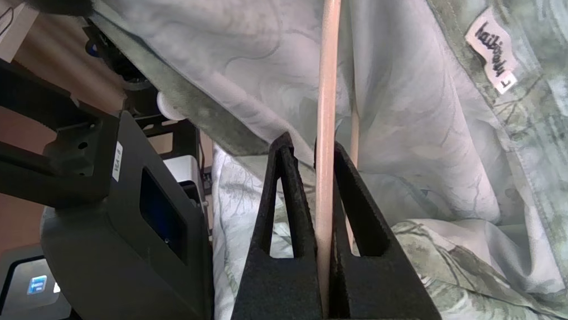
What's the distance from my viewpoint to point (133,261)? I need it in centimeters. 32.4 cm
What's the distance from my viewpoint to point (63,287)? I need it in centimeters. 33.3 cm
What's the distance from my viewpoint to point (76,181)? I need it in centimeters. 27.5 cm
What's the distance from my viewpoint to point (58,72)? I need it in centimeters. 161.7 cm
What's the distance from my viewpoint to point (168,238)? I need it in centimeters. 45.1 cm
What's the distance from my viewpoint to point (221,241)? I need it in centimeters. 51.2 cm
